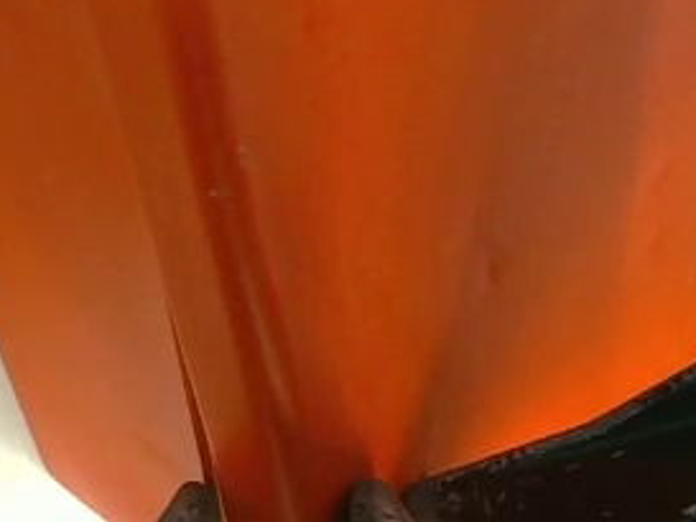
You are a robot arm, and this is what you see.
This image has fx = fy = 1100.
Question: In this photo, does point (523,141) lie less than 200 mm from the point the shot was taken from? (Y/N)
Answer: Y.

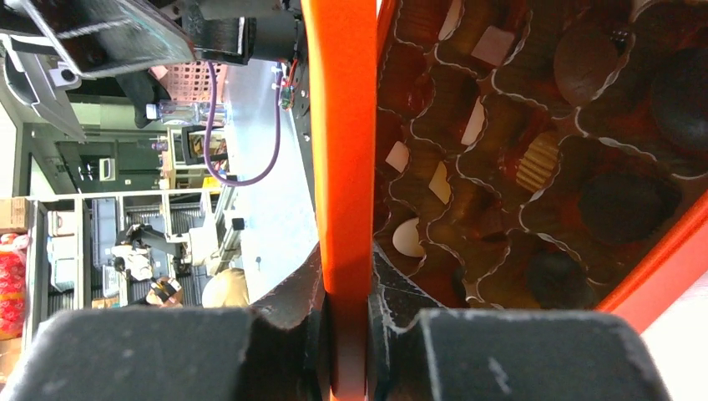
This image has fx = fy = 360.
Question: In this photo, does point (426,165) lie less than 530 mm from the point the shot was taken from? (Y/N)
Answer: Y.

